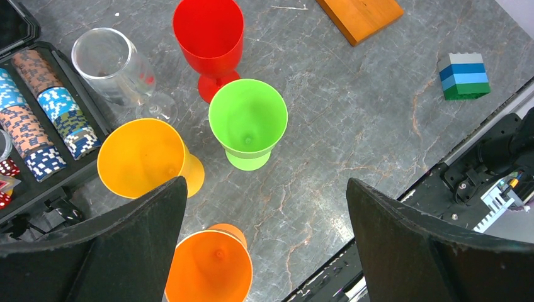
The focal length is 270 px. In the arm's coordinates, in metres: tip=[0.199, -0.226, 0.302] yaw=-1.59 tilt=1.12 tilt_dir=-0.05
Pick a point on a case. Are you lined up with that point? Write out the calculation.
Case: at (38, 196)
Going straight down, the gripper lands at: (255, 206)
Error right in the image ~ -0.285 m
Error up in the image ~ 0.011 m
Image right, in the arm's axes = (cos(yaw), sin(yaw)) = (cos(-1.59), sin(-1.59)) = (-0.019, -1.000)
Image up, in the arm's axes = (-sin(yaw), cos(yaw)) = (1.000, -0.019)
Move = error right * image right + error up * image up = -0.285 * (-0.019, -1.000) + 0.011 * (1.000, -0.019) = (0.016, 0.285) m
Target = tip + move = (0.199, -0.226) + (0.016, 0.285) = (0.215, 0.059) m
Length of the move = sqrt(0.016**2 + 0.285**2) = 0.285 m
Lined up (within 0.02 m)? 0.285 >= 0.02, so no
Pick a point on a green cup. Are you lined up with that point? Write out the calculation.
Green cup: at (247, 114)
Going straight down, the gripper lands at: (255, 206)
Error right in the image ~ -0.013 m
Error up in the image ~ 0.117 m
Image right, in the arm's axes = (cos(yaw), sin(yaw)) = (cos(-1.59), sin(-1.59)) = (-0.019, -1.000)
Image up, in the arm's axes = (-sin(yaw), cos(yaw)) = (1.000, -0.019)
Move = error right * image right + error up * image up = -0.013 * (-0.019, -1.000) + 0.117 * (1.000, -0.019) = (0.117, 0.011) m
Target = tip + move = (0.199, -0.226) + (0.117, 0.011) = (0.316, -0.215) m
Length of the move = sqrt(0.117**2 + 0.011**2) = 0.118 m
Lined up (within 0.02 m)? 0.118 >= 0.02, so no
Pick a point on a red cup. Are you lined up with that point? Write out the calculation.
Red cup: at (208, 20)
Going straight down, the gripper lands at: (255, 206)
Error right in the image ~ -0.064 m
Error up in the image ~ 0.227 m
Image right, in the arm's axes = (cos(yaw), sin(yaw)) = (cos(-1.59), sin(-1.59)) = (-0.019, -1.000)
Image up, in the arm's axes = (-sin(yaw), cos(yaw)) = (1.000, -0.019)
Move = error right * image right + error up * image up = -0.064 * (-0.019, -1.000) + 0.227 * (1.000, -0.019) = (0.228, 0.060) m
Target = tip + move = (0.199, -0.226) + (0.228, 0.060) = (0.427, -0.166) m
Length of the move = sqrt(0.228**2 + 0.060**2) = 0.236 m
Lined up (within 0.02 m)? 0.236 >= 0.02, so no
